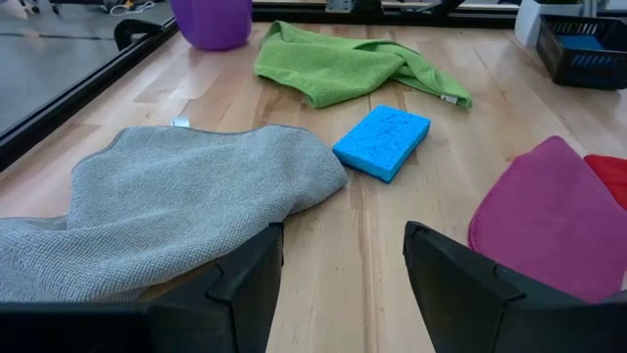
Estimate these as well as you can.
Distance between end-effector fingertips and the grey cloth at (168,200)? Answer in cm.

20.0 centimeters in a straight line.

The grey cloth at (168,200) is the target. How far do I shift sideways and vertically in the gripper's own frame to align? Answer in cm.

Go 13.2 centimeters to the left and 5.0 centimeters down.

